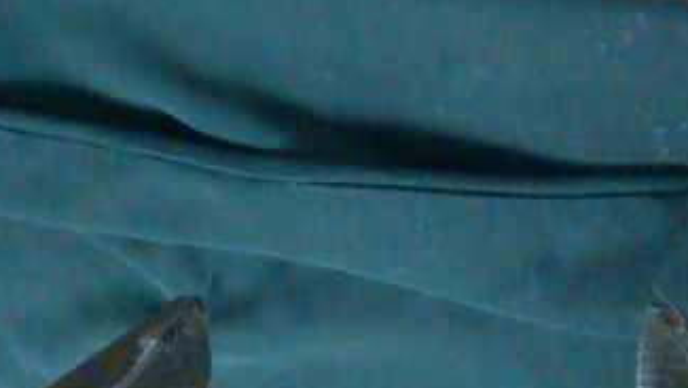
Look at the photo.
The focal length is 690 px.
In the gripper's forward direction, the gap from the tips to the black fabric at pixel (x=415, y=157) measures 14.5 cm.
Centering the tool tip on the black fabric at pixel (x=415, y=157) calls for a sideways translation of 0.4 cm to the left.
